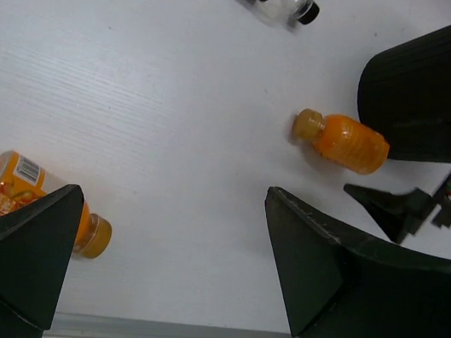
**width of the bottle @ (341,139)?**
Around 0.059 m

**Could you tell me how long the bottle @ (341,139) is in the real world?**
Around 0.130 m

**i need the depth for the bottle @ (341,139)**
Around 0.433 m

